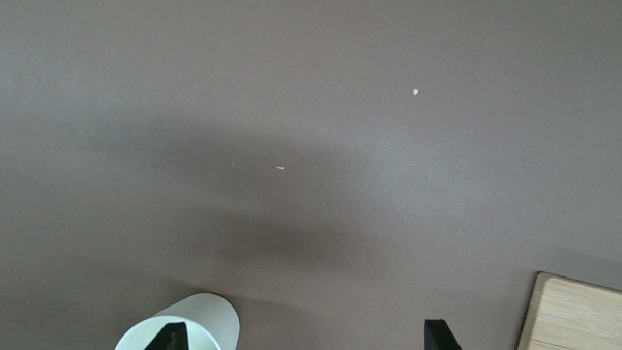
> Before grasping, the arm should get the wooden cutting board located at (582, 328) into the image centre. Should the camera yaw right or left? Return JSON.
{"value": "right"}
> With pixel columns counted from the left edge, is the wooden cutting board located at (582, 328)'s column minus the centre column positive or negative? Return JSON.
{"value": "positive"}
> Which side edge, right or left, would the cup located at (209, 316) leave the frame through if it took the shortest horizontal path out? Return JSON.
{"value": "left"}
